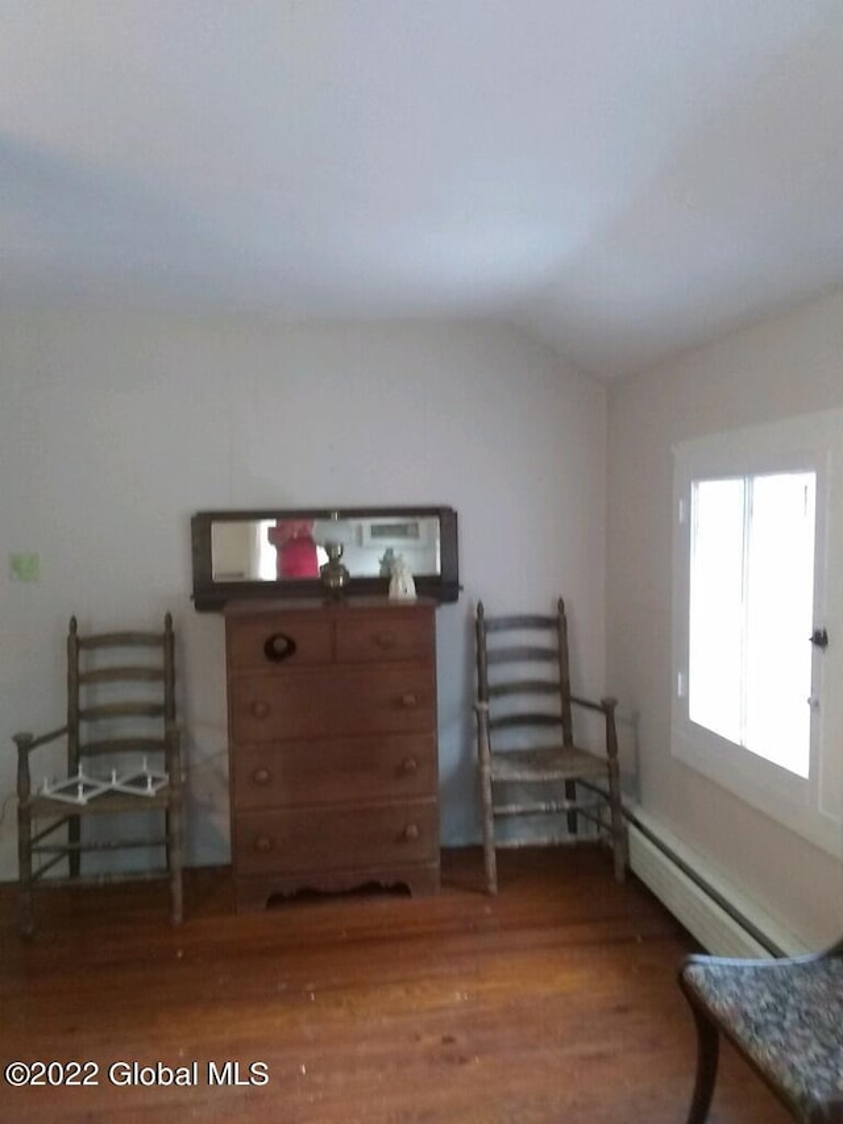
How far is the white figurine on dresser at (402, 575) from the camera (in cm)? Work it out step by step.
Edge pixels: (400, 555), (400, 601)
Actual size ≈ 16.5 cm
Size in the image = 601 − 555 = 46 px
Focal length ≈ 910 px
Distance = focal length × actual size / size in the image = 910 × 16.5 / 46 = 326.4 cm
